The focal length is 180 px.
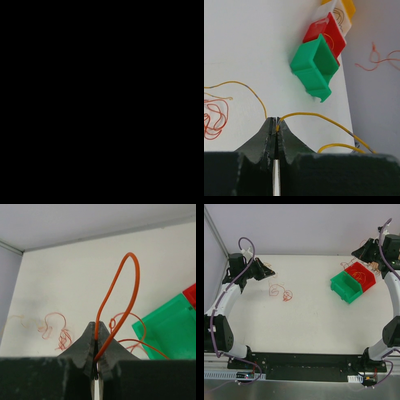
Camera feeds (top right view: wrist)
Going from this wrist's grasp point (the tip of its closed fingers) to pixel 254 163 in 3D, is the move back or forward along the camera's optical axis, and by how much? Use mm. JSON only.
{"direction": "back", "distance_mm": 107}

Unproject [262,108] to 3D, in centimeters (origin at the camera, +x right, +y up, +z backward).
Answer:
(-9.6, -2.5, -42.3)

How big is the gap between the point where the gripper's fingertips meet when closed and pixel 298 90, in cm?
40.3

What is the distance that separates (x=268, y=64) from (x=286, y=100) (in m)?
0.11

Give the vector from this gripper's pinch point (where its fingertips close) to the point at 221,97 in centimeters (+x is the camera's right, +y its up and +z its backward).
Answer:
(-13.9, 2.0, -18.9)

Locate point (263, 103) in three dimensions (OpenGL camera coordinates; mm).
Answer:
(-96, -14, -426)

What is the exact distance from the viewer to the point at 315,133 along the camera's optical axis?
1.997 feet

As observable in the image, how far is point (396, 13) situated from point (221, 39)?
69.7cm

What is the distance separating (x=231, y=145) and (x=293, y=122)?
0.690ft

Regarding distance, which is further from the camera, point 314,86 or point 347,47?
point 347,47

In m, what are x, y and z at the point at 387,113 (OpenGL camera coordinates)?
(0.376, -0.067, -0.842)

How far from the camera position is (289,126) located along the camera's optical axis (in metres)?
0.50

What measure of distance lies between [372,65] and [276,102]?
550mm

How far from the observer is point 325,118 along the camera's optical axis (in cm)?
66.4

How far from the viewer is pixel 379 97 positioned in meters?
0.85

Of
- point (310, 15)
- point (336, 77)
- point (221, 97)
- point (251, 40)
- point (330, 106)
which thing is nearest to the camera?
point (221, 97)

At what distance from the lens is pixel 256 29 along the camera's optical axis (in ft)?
1.40

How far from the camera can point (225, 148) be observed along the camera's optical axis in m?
0.33

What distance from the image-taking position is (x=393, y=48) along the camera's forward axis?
77.5 centimetres

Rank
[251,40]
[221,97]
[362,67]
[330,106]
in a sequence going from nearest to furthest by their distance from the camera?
[221,97]
[251,40]
[330,106]
[362,67]

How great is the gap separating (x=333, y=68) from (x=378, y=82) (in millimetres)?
320

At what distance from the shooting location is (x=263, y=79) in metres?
0.43

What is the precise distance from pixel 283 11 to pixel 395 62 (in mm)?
522

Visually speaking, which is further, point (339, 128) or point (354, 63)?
point (354, 63)

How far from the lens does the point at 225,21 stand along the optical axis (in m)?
0.36

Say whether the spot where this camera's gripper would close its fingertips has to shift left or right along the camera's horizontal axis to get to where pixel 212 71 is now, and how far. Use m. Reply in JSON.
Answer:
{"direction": "left", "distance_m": 0.152}

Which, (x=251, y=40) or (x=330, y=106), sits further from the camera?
(x=330, y=106)
